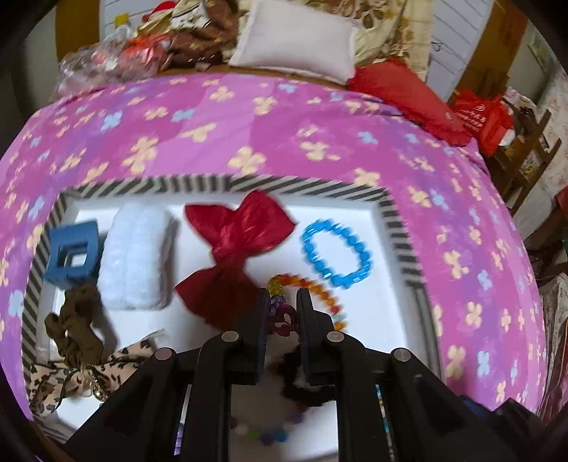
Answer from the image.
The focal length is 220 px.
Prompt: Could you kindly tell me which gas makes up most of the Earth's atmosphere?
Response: Nitrogen makes up most of the Earth's atmosphere.

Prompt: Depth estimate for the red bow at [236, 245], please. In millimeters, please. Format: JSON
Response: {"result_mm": 153}

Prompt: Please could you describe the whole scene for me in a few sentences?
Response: A pale tray with a striped rim rests on a purple cloth printed with yellow and blue flowers, and it holds small things such as a red bow-shaped piece of fabric and beaded loops. Dark gripper fingers reach in from the bottom of the view. Behind the tray are a white cushion, a red cushion-like item and part of a wooden chair.

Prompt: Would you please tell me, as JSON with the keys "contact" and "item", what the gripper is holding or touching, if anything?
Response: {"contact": "unclear", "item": "possibly a small purple and pink item between the fingertips"}

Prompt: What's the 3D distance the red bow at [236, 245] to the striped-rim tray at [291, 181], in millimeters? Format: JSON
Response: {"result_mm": 70}

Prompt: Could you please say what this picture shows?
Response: A robot gripper is reaching over a tray of small, colourful items that sits on a purple flowered cloth.

